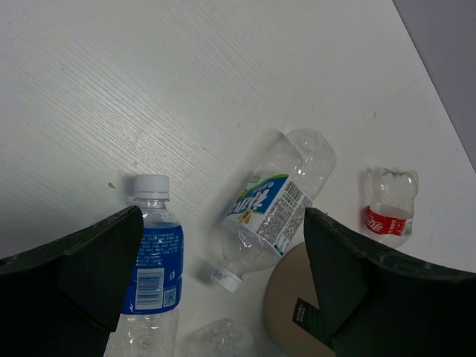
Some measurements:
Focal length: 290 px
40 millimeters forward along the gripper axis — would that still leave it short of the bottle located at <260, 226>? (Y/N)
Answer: Y
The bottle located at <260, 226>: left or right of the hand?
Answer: right
